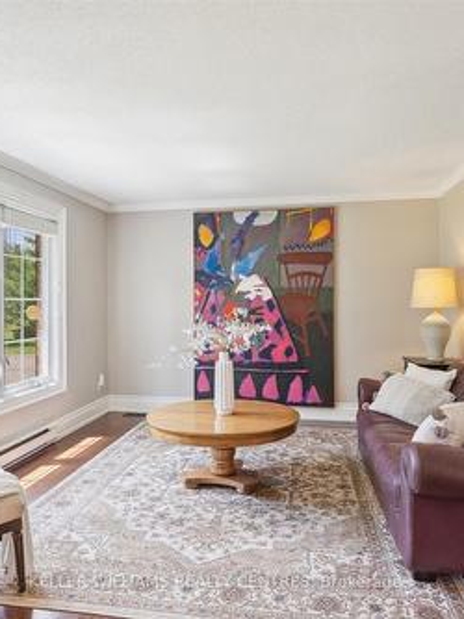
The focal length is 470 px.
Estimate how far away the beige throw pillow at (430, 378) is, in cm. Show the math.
Endpoints: (404, 373), (454, 379)
Physical size: about 38.0 cm
Size in pixels = sqrt((454 - 404)^2 + (379 - 373)^2) = 50 px
Distance = focal length * physical size / size in pixels = 470 * 38.0 / 50 = 357.2 cm
